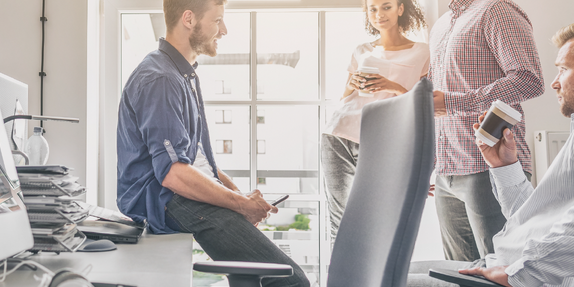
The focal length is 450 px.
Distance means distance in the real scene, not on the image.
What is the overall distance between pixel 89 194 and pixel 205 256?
0.70 metres

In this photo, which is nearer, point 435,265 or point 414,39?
point 435,265

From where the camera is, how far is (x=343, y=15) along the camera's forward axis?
2427 mm

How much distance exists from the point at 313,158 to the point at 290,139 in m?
0.16

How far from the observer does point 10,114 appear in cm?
125

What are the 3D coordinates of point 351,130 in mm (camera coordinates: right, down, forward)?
(290, -61, 2088)

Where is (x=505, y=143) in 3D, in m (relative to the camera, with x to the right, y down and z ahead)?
(0.71, 0.00, 1.52)

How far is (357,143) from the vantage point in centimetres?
208

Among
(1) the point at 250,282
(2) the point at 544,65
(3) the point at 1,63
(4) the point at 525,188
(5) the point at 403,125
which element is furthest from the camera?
(2) the point at 544,65

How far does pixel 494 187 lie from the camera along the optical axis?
164 cm

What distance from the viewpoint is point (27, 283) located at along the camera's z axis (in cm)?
66

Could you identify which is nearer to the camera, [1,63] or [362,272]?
[362,272]

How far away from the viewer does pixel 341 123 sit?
2.11m

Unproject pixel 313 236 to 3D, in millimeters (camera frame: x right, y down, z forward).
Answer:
(131, 488, 2393)

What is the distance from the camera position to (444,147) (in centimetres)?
190

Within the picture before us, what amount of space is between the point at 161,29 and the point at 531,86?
174cm

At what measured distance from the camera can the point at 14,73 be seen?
75.8 inches

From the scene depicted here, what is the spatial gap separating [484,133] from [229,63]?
1.36 m

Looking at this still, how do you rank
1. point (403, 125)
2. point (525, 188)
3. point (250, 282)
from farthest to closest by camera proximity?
point (525, 188)
point (250, 282)
point (403, 125)

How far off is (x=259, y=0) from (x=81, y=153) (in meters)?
1.20

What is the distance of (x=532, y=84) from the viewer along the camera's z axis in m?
1.72

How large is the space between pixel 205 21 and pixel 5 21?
965 millimetres

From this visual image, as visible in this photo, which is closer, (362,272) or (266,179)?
(362,272)
